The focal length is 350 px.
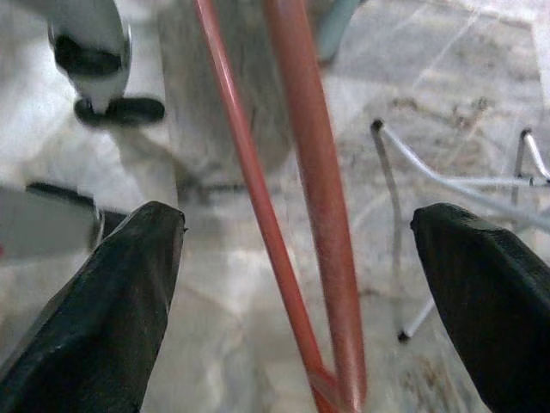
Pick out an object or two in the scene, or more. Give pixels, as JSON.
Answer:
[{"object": "hanger", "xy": [313, 199]}]

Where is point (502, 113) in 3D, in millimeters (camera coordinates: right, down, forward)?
(715, -283, 1087)

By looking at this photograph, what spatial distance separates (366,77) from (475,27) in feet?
1.478

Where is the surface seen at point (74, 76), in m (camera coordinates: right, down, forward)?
(-0.267, -0.173, 0.474)

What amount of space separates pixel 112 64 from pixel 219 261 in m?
0.478

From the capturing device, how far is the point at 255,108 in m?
0.881

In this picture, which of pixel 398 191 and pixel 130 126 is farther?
pixel 398 191

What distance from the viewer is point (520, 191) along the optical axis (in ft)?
3.481

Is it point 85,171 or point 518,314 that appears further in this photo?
point 85,171

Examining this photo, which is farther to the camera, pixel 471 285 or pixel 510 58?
pixel 510 58

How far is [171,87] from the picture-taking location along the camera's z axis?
2.735 ft

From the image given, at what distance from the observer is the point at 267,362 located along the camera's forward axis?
82.4cm

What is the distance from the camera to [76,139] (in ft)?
2.523

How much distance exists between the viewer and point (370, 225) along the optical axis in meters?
0.922

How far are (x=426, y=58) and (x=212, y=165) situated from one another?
2.357 feet

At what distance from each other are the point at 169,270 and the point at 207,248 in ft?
2.413

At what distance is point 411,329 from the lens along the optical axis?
2.908ft

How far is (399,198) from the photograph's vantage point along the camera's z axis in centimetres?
95.4
